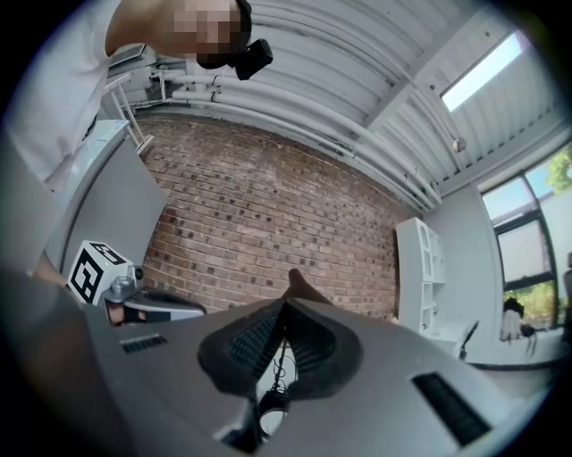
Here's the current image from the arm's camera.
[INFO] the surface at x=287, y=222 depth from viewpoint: 973 millimetres
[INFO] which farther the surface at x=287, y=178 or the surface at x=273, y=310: The surface at x=287, y=178
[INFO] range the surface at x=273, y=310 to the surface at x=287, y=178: 1122 millimetres
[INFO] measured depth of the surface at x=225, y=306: 680 millimetres
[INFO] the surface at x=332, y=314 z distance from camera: 79 millimetres
